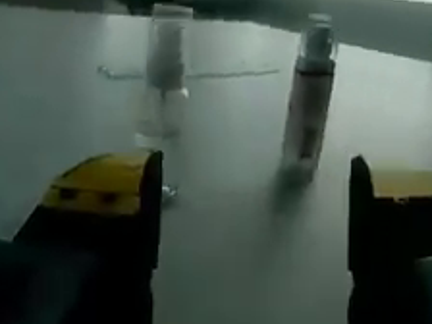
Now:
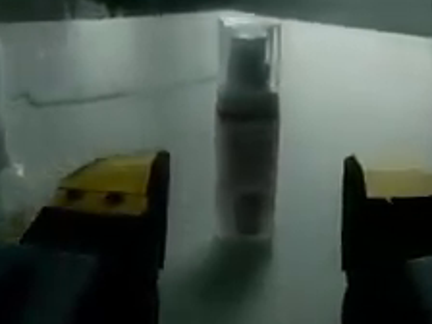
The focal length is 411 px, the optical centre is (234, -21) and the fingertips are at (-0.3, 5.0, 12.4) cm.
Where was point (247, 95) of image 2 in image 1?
[319, 61]
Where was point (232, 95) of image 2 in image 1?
[308, 59]
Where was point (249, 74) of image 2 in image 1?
[319, 47]
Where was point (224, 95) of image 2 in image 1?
[302, 59]
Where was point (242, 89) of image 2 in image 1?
[316, 57]
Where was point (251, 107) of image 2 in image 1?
[324, 67]
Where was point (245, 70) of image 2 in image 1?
[319, 46]
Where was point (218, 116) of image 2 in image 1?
[296, 75]
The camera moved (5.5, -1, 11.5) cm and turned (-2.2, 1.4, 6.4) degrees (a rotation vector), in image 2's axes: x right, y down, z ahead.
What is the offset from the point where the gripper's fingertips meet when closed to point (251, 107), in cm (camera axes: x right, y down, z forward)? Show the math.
Match in image 1: (324, 67)
Lens distortion: small
Without the rotation = (324, 67) rotated by (2.2, -1.4, -6.4) degrees = (321, 40)
Parallax in x = 321 − 251 = 70 px
Pixels from centre = 321 − 234 = 87 px
Depth = (focal length × move right − pixels from centre × move ahead) / parallax = (411 × 5.5 − 87 × 11.5) / 70 = (2260.5 − 1000.5) / 70 = 1260 / 70 = 18.0 cm
Right of the camera ≈ 0.8 cm
Down from the camera ≈ 5.8 cm
From the fingertips = (right, down, depth) − fingertips = (0.8, 5.8, 18.0) − (-0.3, 5.0, 12.4) = (1.1, 0.8, 5.6) cm
Is that point where the fingertips would close? no
